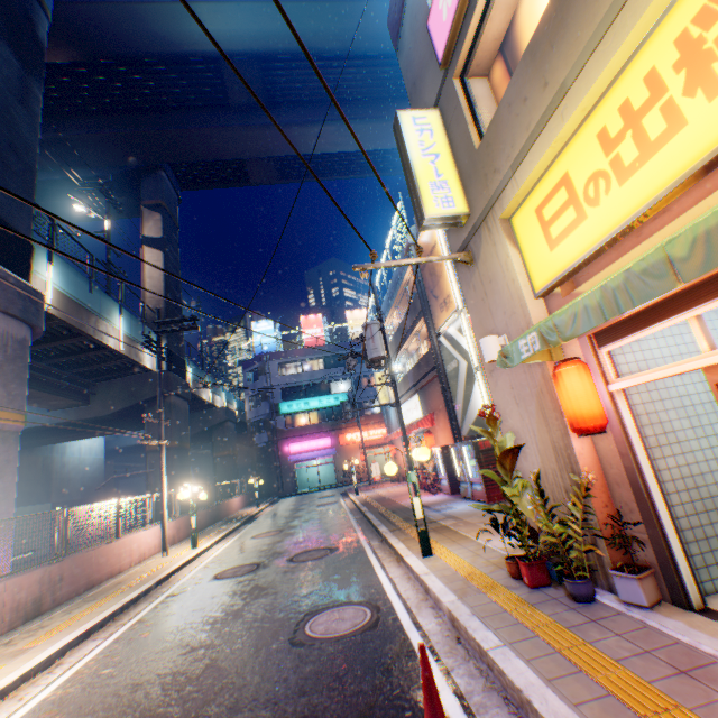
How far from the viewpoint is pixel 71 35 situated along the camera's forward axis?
17.5 meters

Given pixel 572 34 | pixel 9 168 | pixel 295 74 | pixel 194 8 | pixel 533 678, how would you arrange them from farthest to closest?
1. pixel 295 74
2. pixel 194 8
3. pixel 9 168
4. pixel 572 34
5. pixel 533 678

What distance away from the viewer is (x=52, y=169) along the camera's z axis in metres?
24.2

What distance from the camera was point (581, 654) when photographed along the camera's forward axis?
342cm

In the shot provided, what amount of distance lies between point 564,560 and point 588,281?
3.56 m

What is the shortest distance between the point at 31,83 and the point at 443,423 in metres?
21.1

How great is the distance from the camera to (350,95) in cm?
2459

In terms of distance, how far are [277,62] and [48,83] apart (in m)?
13.2

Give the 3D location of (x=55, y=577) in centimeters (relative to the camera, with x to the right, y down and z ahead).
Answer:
(-739, 531, 874)

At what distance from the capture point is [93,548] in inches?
419

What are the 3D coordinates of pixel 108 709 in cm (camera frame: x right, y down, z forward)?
(-304, 425, 436)

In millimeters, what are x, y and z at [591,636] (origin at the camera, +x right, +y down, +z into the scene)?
(2380, 2838, 3670)

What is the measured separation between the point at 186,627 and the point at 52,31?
85.4ft

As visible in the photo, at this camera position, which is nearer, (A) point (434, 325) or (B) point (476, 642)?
(B) point (476, 642)

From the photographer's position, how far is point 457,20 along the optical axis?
592 centimetres

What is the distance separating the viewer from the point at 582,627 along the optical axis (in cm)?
386

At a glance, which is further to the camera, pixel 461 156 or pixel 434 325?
pixel 434 325

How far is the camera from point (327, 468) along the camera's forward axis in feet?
138

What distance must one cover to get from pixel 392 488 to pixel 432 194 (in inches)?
774

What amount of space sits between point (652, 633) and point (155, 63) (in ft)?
98.5

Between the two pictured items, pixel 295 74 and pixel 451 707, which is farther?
pixel 295 74

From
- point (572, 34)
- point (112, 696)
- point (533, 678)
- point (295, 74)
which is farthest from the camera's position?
point (295, 74)

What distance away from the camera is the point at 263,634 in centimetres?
564
